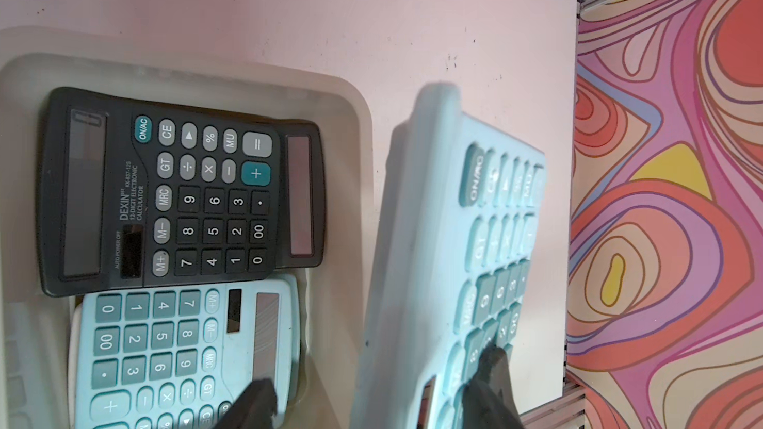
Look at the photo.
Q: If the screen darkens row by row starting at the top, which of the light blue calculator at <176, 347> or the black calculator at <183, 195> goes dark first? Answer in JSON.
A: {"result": "the black calculator"}
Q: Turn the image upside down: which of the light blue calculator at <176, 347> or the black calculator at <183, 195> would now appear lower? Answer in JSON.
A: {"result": "the black calculator"}
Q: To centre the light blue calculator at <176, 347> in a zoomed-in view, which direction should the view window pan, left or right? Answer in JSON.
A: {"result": "left"}
